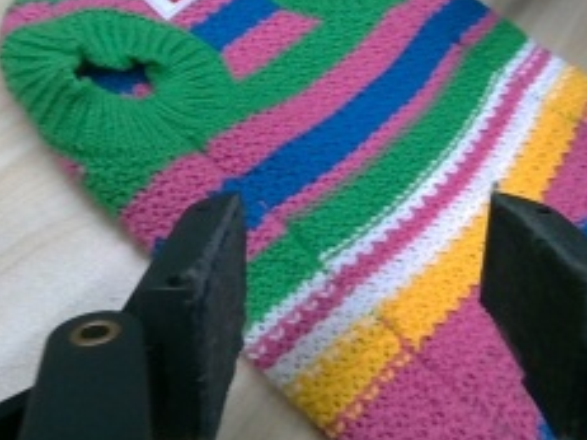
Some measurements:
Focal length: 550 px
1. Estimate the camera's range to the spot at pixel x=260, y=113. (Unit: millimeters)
167 millimetres
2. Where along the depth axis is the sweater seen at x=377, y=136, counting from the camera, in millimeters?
172 millimetres
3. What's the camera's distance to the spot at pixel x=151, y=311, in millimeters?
71 millimetres
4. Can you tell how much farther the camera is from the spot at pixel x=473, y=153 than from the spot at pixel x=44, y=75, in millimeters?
29 millimetres
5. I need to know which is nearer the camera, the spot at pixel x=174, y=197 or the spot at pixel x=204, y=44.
the spot at pixel x=174, y=197
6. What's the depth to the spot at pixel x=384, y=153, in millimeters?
170 millimetres
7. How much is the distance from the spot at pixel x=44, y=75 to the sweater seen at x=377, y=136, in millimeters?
97 millimetres
